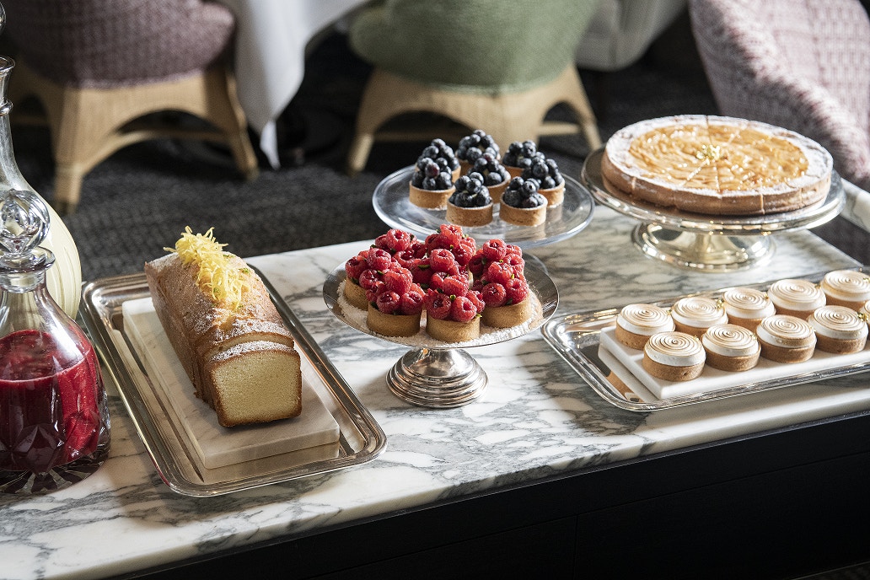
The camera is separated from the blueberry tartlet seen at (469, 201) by 1.8 metres.
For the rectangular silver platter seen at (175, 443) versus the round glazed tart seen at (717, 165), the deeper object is the round glazed tart.
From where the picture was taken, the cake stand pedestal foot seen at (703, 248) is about 1.9 metres away.
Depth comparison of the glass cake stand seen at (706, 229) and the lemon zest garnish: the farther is the glass cake stand.
